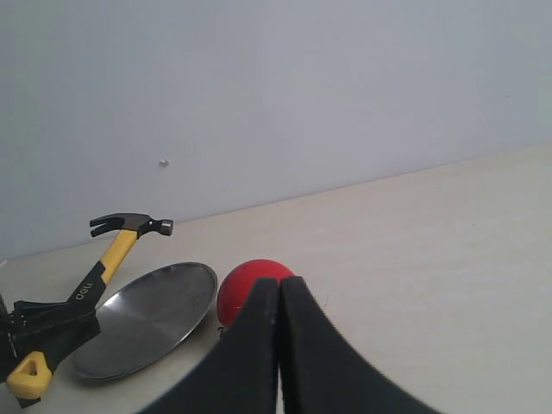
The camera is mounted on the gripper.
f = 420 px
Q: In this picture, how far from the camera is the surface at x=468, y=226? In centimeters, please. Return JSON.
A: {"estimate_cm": 49.7}
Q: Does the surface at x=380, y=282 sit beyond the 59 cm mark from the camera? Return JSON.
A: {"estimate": false}
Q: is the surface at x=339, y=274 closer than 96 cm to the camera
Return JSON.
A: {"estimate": true}
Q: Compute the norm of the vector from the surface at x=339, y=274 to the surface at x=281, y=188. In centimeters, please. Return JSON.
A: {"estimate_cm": 25.5}
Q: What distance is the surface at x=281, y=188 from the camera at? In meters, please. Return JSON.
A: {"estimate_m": 0.726}
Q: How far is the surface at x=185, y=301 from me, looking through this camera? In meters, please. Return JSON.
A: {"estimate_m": 0.563}
